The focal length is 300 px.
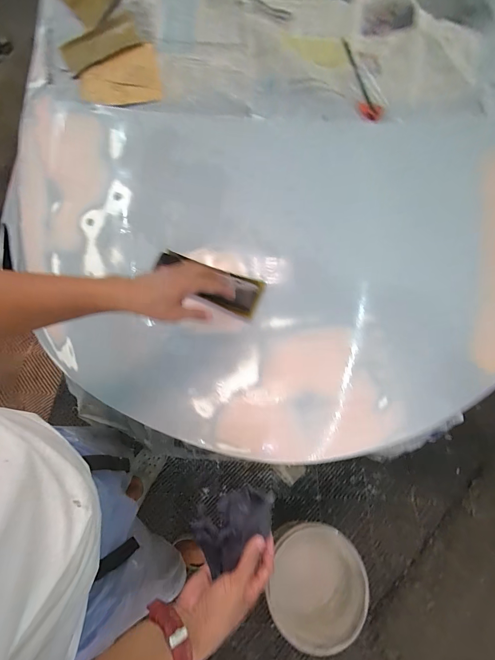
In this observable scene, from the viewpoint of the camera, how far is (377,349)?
65.5cm

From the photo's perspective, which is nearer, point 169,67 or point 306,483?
point 169,67

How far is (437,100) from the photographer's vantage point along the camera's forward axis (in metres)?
0.78

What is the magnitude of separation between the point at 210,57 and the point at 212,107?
106mm

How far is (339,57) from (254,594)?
3.979 ft

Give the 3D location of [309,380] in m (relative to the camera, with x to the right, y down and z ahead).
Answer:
(0.127, 0.104, 0.605)

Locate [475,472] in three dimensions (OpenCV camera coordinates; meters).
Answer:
(0.990, 0.618, 1.290)

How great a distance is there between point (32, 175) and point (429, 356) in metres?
1.06

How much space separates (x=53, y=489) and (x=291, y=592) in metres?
1.07

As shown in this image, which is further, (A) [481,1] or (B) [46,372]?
(B) [46,372]

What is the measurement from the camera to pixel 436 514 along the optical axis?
47.66 inches

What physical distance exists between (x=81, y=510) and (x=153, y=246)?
520 mm

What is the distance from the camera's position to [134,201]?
681mm

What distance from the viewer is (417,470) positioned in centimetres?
128.7

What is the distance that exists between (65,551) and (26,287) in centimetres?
30.6

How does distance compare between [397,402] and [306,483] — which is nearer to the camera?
[397,402]

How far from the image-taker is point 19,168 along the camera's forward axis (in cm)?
75.3

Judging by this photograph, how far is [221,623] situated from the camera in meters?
0.36

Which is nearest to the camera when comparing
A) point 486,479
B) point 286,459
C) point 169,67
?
point 286,459

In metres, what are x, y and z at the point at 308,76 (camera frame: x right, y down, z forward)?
(0.155, -0.647, 0.758)

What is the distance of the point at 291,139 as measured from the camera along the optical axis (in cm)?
74.6

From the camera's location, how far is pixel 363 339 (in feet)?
2.09

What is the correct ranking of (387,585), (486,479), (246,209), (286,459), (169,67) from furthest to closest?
1. (486,479)
2. (387,585)
3. (169,67)
4. (246,209)
5. (286,459)
